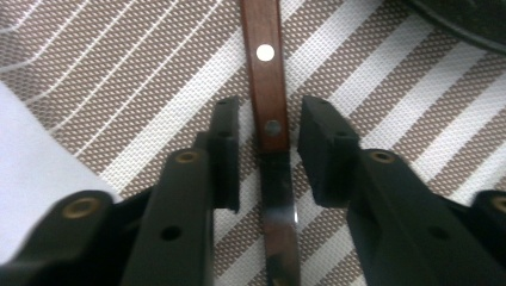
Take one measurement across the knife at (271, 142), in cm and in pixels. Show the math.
Physical size ≈ 1.2 cm
Opposite edges: (257, 143), (289, 141)
Apparent size = √((289 − 257)² + (143 − 141)²) = 32 px
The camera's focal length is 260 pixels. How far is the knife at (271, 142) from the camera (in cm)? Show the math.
Depth = focal length × physical size / apparent size = 260 × 1.2 / 32 = 9.8 cm
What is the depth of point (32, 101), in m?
0.098
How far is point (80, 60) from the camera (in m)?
0.103
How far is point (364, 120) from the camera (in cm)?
10.8
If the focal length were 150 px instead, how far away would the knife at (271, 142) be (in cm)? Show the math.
Depth = focal length × physical size / apparent size = 150 × 1.2 / 32 = 5.6 cm
